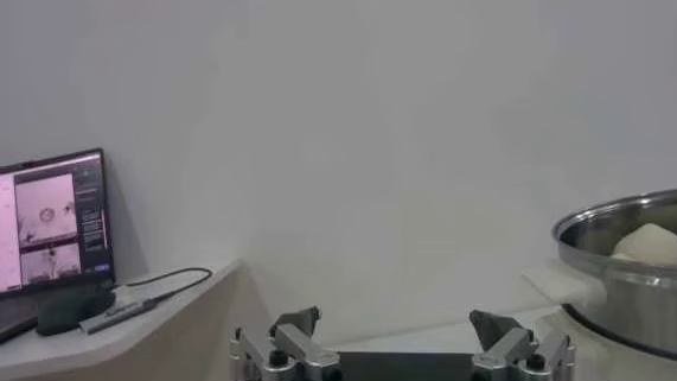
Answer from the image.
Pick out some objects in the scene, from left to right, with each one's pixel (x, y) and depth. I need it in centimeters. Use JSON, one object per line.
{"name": "black laptop", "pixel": [56, 240], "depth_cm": 72.3}
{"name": "black computer mouse", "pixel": [63, 313], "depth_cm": 49.2}

